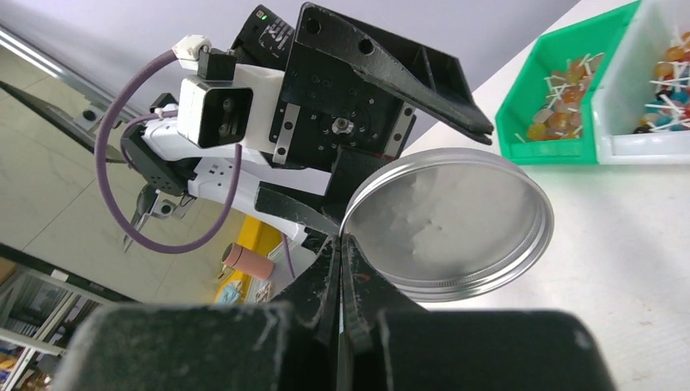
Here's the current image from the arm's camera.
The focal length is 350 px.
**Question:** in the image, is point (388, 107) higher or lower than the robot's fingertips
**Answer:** Higher.

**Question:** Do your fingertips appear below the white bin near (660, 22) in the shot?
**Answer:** Yes.

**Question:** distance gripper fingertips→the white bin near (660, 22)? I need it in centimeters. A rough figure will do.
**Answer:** 45 cm.

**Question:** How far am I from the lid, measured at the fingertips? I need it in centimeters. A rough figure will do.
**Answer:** approx 5 cm

